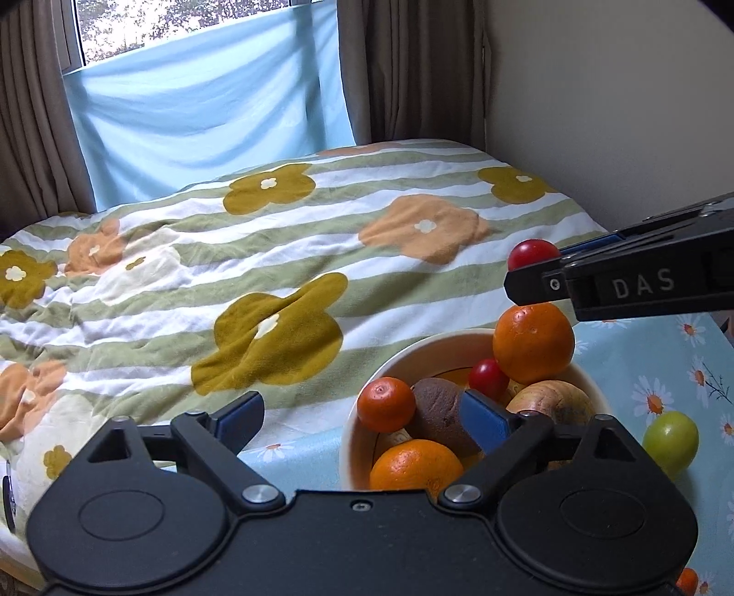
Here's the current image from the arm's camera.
[INFO] depth to the spot at (532, 80): 85.0 cm.
[INFO] depth to the spot at (398, 220): 75.7 cm.
[INFO] depth to the spot at (466, 110): 117.0 cm.
[INFO] depth to the spot at (448, 115): 120.5 cm.
[INFO] depth to the spot at (74, 309): 63.5 cm.
